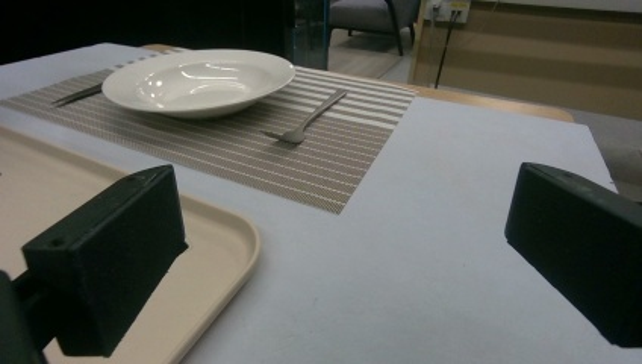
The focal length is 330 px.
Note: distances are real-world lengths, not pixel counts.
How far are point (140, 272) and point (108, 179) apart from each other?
9.22 inches

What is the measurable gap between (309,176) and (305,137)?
6.9 cm

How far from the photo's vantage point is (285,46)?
5.259 ft

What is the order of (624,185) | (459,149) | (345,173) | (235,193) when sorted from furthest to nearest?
(624,185) → (459,149) → (345,173) → (235,193)

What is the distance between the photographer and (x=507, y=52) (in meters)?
1.316

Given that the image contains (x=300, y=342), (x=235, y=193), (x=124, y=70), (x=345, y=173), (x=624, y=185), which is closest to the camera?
(x=300, y=342)

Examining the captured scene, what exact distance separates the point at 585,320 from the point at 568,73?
147.0 centimetres

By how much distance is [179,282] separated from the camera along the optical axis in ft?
0.612

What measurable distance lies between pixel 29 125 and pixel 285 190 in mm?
304

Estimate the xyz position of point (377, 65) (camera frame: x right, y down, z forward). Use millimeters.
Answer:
(504, -1017, 2890)

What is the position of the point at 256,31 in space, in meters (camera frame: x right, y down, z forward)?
(-0.283, -0.669, 1.457)

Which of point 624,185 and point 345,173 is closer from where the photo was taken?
point 345,173

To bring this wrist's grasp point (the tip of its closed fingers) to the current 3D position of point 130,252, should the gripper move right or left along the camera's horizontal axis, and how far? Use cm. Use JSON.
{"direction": "left", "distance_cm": 4.7}

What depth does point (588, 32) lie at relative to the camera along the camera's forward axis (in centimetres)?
119.4

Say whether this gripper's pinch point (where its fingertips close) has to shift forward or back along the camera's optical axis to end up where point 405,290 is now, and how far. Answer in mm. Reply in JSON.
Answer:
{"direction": "forward", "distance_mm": 75}

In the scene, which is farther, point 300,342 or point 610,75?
point 610,75

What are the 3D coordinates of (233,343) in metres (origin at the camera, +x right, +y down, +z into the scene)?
(-0.043, 0.080, 0.162)

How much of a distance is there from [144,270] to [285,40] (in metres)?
1.675

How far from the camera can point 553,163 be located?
0.990ft

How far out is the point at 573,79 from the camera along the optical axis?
128.1cm

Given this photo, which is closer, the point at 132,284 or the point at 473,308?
the point at 132,284

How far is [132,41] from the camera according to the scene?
109.9cm

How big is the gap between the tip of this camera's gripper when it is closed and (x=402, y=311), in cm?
9.7

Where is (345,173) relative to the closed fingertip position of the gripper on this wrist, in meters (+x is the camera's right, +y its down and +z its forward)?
(0.013, -0.014, 0.172)

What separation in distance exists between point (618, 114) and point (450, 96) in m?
1.288

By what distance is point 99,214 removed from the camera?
0.062m

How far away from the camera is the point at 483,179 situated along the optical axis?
0.278 meters
